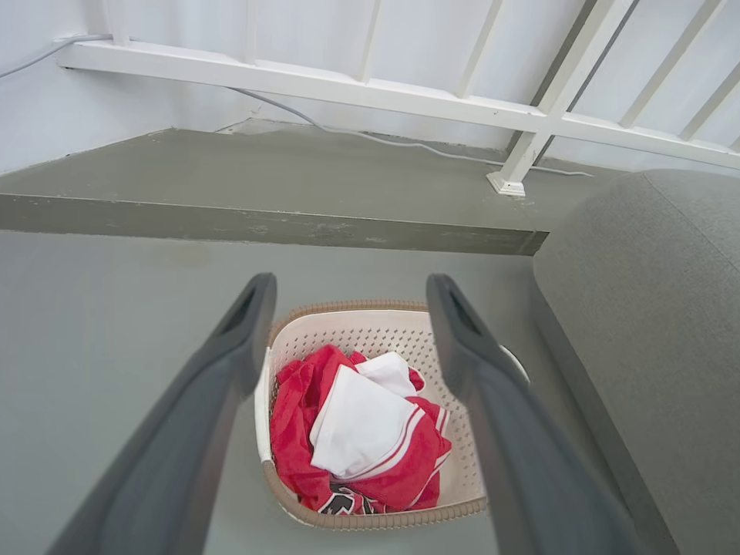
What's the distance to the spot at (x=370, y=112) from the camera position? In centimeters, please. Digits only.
90
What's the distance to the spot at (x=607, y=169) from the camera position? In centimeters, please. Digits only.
113
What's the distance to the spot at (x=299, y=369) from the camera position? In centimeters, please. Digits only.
45
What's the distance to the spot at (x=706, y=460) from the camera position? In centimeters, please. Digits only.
39
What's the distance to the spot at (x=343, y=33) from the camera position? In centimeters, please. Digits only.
79
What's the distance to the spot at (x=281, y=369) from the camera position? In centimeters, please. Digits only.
46
